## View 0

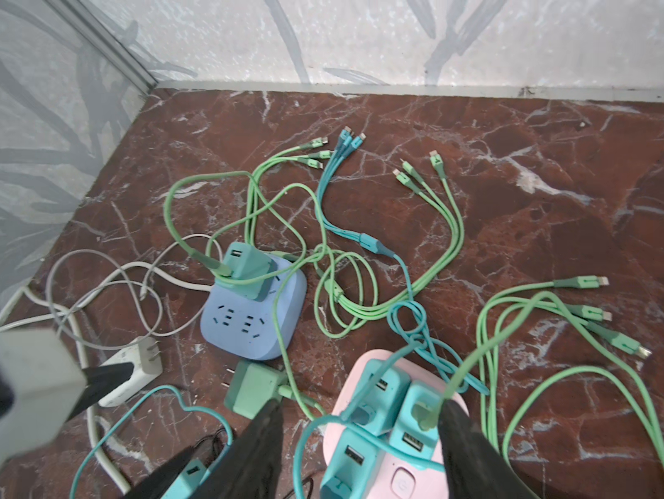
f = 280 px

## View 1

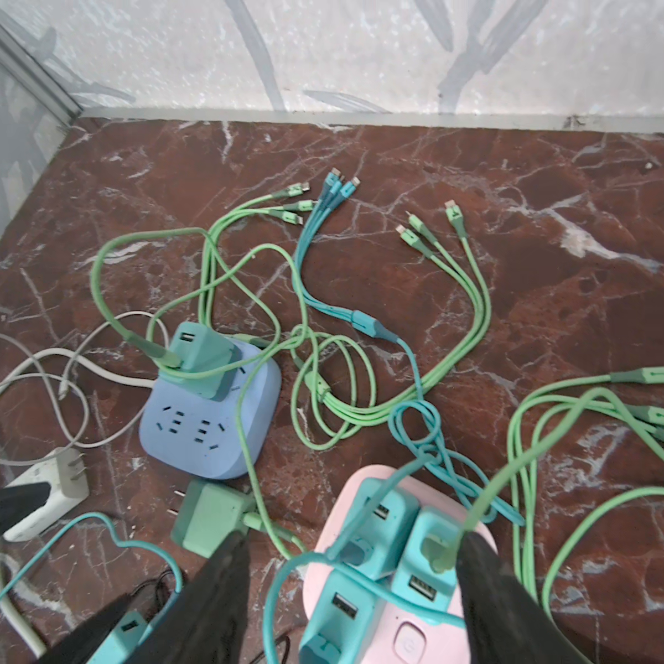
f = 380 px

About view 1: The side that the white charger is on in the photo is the left.
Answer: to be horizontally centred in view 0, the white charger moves right.
